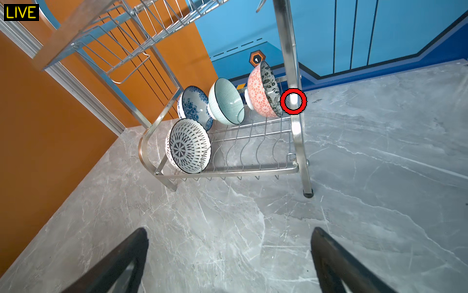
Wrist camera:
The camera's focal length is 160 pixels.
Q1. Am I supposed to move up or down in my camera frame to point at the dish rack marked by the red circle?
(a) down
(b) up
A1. (b)

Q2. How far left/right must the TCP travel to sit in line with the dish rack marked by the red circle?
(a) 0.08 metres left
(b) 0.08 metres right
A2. (b)

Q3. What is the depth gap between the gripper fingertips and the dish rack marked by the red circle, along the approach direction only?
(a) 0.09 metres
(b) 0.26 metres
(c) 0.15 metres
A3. (c)

